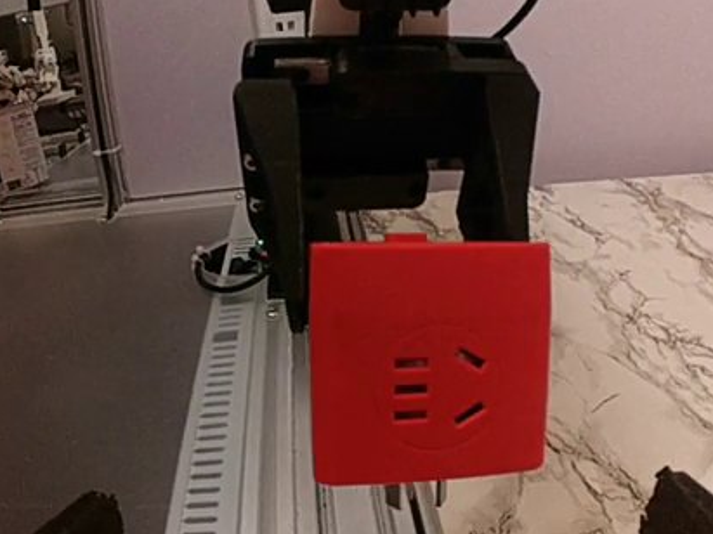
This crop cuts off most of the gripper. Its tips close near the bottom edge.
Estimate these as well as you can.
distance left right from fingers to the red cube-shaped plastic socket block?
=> Right by 1.2 cm
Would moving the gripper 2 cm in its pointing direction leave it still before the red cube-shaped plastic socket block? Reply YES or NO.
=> YES
